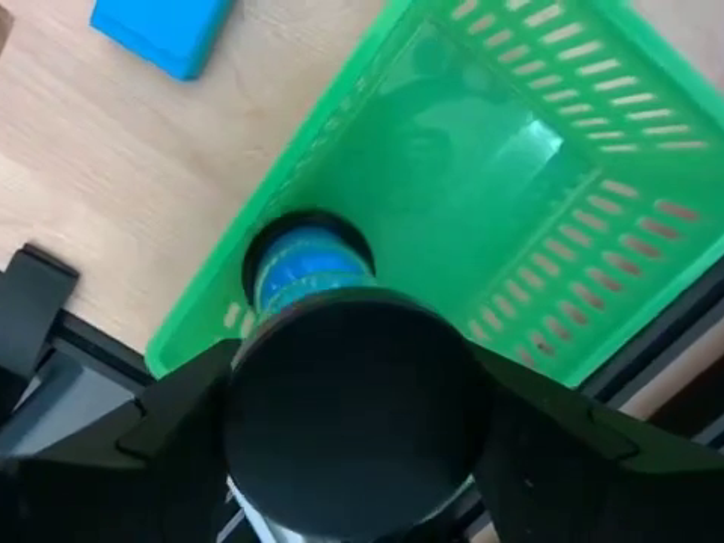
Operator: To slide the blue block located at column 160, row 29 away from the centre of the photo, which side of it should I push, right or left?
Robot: right
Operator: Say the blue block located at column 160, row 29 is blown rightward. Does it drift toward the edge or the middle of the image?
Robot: the middle
